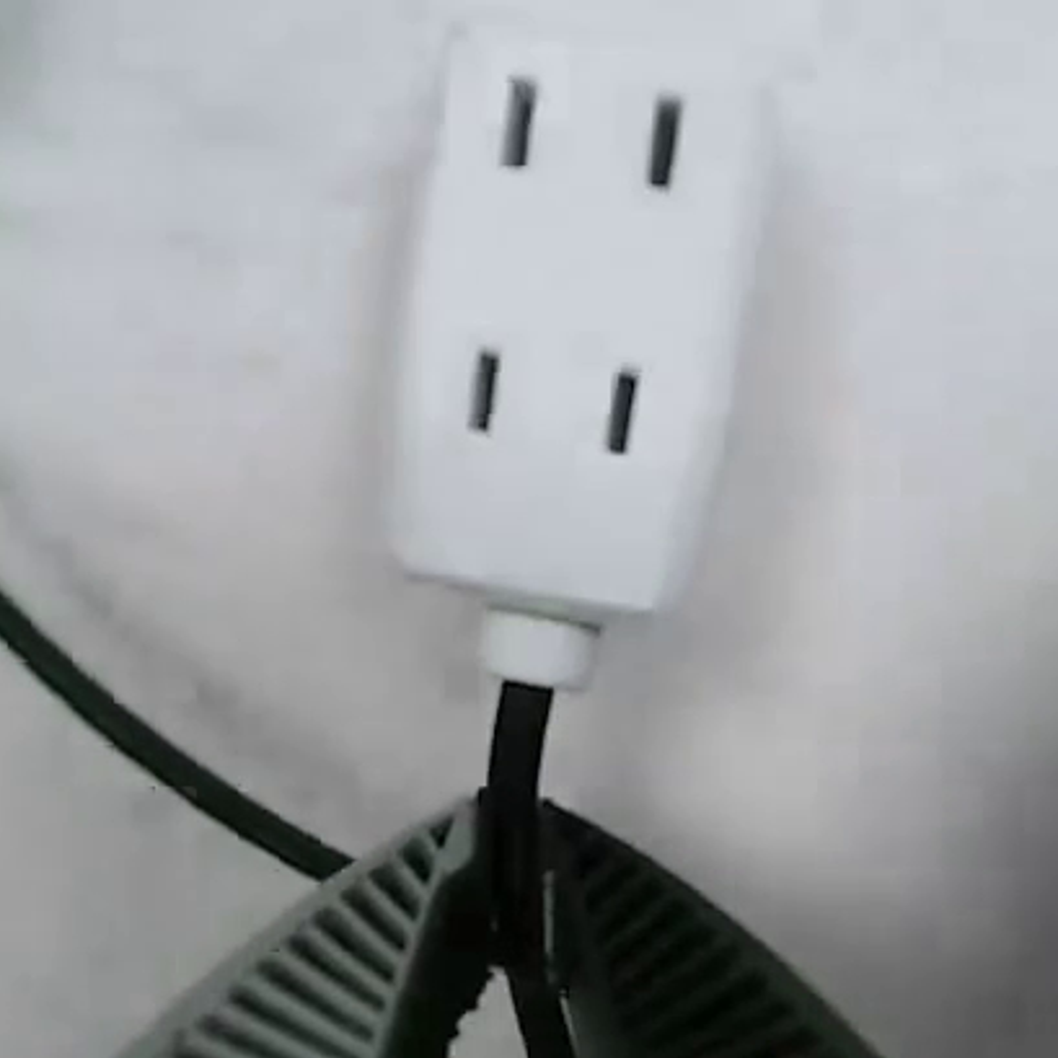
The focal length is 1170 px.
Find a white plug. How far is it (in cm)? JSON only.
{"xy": [596, 192], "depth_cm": 10.1}
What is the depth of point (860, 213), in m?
0.125
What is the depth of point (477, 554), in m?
0.107
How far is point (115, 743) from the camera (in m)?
0.142
